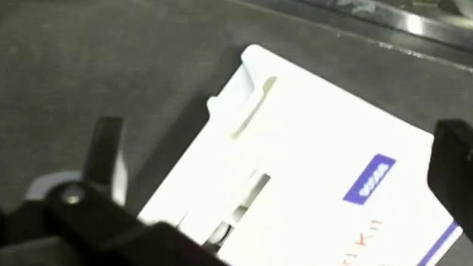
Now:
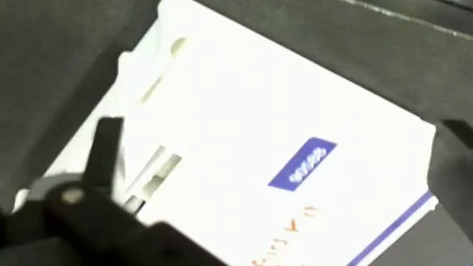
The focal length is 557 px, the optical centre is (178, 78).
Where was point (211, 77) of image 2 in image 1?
[296, 107]
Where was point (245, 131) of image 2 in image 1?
[323, 151]
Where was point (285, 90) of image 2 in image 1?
[352, 116]
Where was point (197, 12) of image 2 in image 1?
[272, 60]
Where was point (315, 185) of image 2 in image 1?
[380, 198]
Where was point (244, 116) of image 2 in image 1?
[322, 139]
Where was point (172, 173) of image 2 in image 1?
[258, 197]
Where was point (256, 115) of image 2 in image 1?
[332, 138]
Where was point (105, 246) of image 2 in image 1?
on the gripper
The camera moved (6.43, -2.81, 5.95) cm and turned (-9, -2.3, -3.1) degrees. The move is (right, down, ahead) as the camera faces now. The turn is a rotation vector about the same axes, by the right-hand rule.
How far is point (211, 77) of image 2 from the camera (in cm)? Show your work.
Match in image 1: (296, 107)
Lens distortion: small
Corrected for the turn = (296, 107) rotated by (9, 2.3, 3.1) degrees = (321, 26)
Shift in x = 321 − 211 = 110 px
Pixels from centre = 321 − 178 = 143 px
Depth = (focal length × move right − pixels from centre × move ahead) ÷ shift = (557 × 6.43 − 143 × 5.95) ÷ 110 = (3581.51 − 850.85) ÷ 110 = 2730.66 ÷ 110 = 24.8 cm
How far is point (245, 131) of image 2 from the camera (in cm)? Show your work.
Match in image 1: (323, 151)
Lens distortion: small
Corrected for the turn = (323, 151) rotated by (9, 2.3, 3.1) degrees = (344, 72)
Shift in x = 344 − 245 = 99 px
Pixels from centre = 344 − 178 = 166 px
Depth = (focal length × move right − pixels from centre × move ahead) ÷ shift = (557 × 6.43 − 166 × 5.95) ÷ 99 = (3581.51 − 987.7) ÷ 99 = 2593.81 ÷ 99 = 26.2 cm
